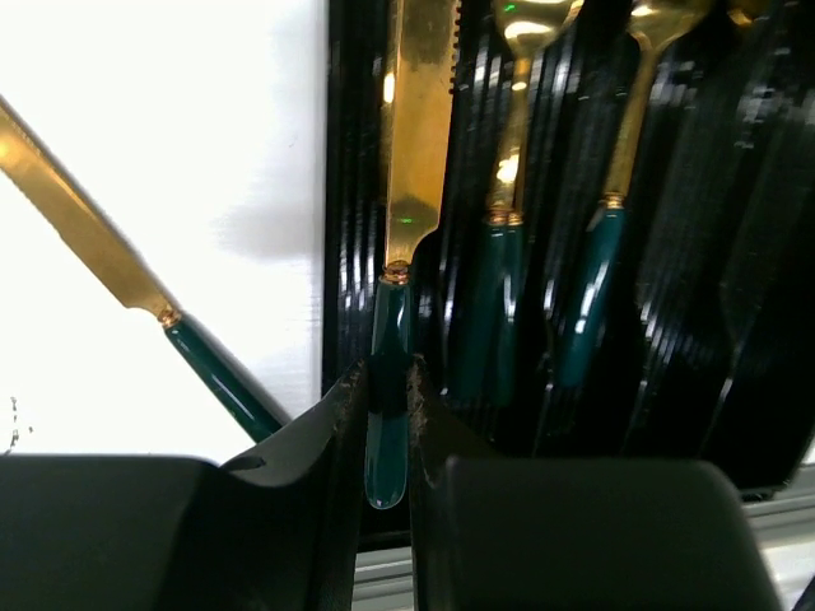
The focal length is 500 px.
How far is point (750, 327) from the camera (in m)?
0.239
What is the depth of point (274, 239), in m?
0.180
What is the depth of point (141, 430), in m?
0.203
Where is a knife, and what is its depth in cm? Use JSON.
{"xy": [32, 168], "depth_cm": 15.3}
